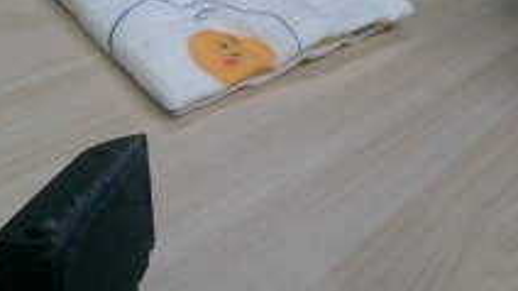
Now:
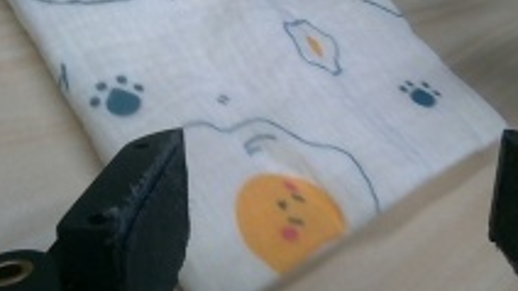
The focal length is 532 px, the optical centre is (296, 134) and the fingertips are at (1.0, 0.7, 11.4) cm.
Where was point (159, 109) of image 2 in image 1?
out of view
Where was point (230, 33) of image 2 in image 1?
out of view
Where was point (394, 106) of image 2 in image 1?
out of view
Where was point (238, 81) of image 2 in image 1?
out of view
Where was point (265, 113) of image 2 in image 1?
out of view
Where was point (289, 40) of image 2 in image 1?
out of view
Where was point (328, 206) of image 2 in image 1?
[260, 47]
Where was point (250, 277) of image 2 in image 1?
[200, 83]
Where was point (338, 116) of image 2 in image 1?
out of view
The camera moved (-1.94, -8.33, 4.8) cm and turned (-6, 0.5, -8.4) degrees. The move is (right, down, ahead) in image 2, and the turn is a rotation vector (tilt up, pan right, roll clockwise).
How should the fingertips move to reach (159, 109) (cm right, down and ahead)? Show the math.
Match in image 1: out of view, so can't triangulate
Estimated depth: about 16.4 cm
Right of the camera = (x - centre x) * depth / focal length = (159 - 296) * 16.4 / 532 = -4.2 cm
Down from the camera = (y - centre y) * depth / focal length = (109 - 134) * 16.4 / 532 = -0.8 cm
Offset = (right, down, depth) - fingertips = (-4.2, -0.8, 16.4) - (1.0, 0.7, 11.4) = (-5.2, -1.5, 5.0) cm
If I closed now, would that point be between the fingertips? no
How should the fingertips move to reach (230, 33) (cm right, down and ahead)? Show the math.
Match in image 1: out of view, so can't triangulate
Estimated depth: about 19.2 cm
Right of the camera = (x - centre x) * depth / focal length = (230 - 296) * 19.2 / 532 = -2.4 cm
Down from the camera = (y - centre y) * depth / focal length = (33 - 134) * 19.2 / 532 = -3.6 cm
Offset = (right, down, depth) - fingertips = (-2.4, -3.6, 19.2) - (1.0, 0.7, 11.4) = (-3.4, -4.3, 7.8) cm
If I closed now, would that point be between the fingertips? no
